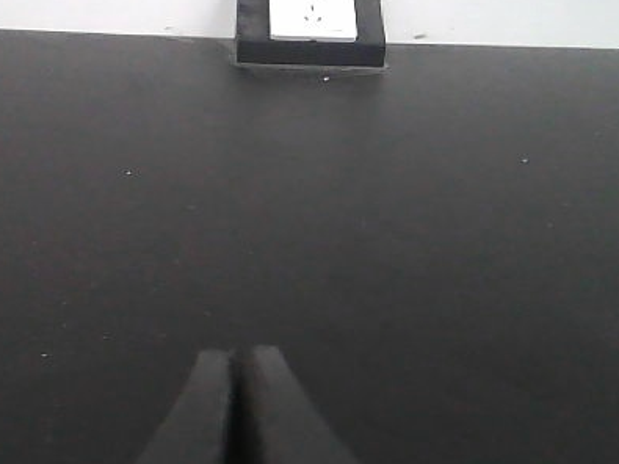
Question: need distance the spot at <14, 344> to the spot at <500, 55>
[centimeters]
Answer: 63.6 cm

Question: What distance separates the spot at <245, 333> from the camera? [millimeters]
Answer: 381 mm

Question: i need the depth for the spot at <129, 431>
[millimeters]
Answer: 317 mm

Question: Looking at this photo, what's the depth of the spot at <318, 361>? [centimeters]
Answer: 36.8 cm

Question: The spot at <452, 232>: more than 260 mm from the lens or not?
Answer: yes

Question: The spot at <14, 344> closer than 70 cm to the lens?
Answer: yes

